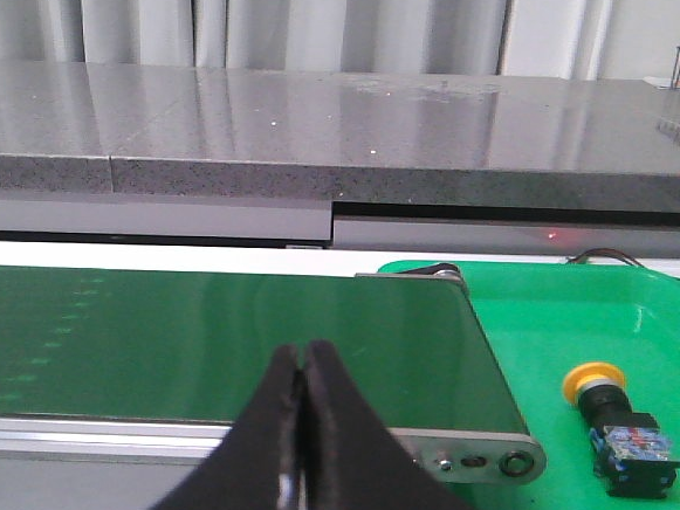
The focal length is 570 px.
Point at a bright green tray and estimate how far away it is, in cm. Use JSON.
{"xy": [563, 314], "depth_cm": 49.9}
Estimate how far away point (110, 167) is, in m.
0.574
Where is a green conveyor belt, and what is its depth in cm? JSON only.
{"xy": [201, 344], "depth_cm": 33.6}
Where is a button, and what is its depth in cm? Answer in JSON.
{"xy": [616, 421], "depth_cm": 33.7}
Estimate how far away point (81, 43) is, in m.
1.128
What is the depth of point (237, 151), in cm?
60.5
